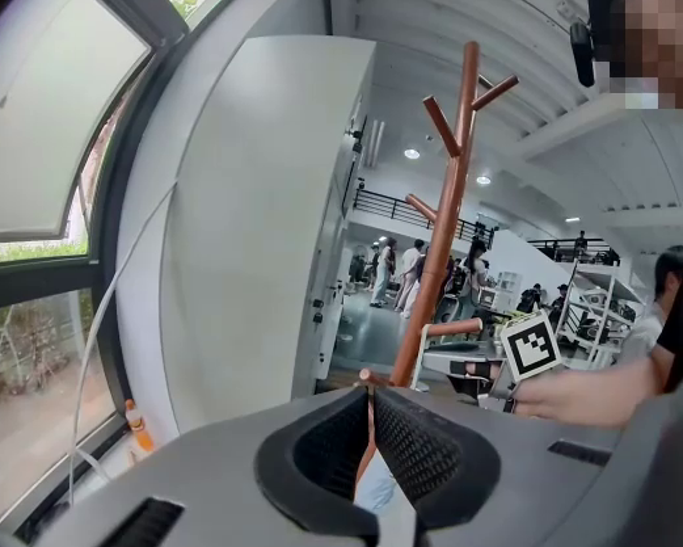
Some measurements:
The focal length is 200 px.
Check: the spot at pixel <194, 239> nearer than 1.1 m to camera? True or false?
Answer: True
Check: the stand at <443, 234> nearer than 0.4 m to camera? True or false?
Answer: True
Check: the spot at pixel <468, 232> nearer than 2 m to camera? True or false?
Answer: False
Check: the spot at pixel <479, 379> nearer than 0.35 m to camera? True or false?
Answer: True
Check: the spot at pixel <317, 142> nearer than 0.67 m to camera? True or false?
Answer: True
